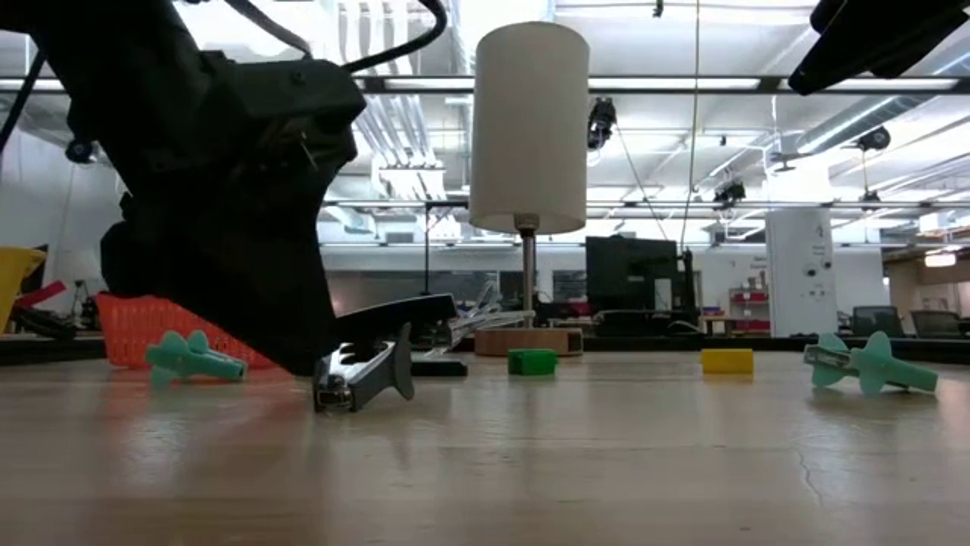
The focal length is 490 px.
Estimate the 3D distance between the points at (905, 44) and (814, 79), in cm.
4.0
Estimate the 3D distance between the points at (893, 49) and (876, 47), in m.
0.026
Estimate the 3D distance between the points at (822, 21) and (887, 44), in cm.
11.5
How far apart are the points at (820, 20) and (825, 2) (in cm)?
2.1
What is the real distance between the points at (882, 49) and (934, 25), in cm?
2.3
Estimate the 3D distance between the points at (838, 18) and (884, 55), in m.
0.036
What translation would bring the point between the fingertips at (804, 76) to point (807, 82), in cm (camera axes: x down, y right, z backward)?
0.1, 0.4, -0.5
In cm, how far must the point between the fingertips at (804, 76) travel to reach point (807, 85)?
0.7
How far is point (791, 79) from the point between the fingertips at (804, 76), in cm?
0.7
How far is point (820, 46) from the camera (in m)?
0.211
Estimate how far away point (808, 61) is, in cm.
21.3
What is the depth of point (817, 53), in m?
0.212
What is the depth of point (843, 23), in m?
0.206
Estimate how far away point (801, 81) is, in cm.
22.8
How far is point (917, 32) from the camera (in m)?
0.221
